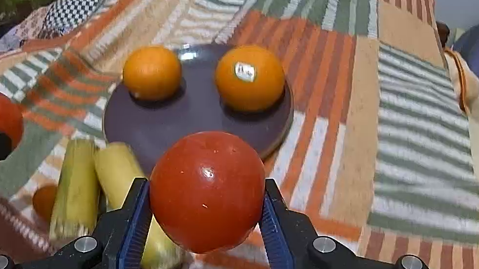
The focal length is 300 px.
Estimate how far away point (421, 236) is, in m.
0.182
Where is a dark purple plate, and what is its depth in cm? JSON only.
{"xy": [149, 127], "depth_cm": 30.7}
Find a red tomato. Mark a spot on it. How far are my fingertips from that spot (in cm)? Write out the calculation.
Where the fingertips would meet: at (204, 198), depth ≈ 12.9 cm
Red tomato: at (209, 179), depth ≈ 9.5 cm
Ahead = object depth - fingertip depth = 9.5 - 12.9 = -3.4 cm
Right of the fingertips ≈ 0.1 cm
Down from the fingertips ≈ -1.6 cm
Total distance = √(ahead² + right² + down²) = √((-3.4)² + 0.1² + (-1.6)²) = 3.8 cm
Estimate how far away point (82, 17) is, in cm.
85.4
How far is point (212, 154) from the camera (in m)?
0.101
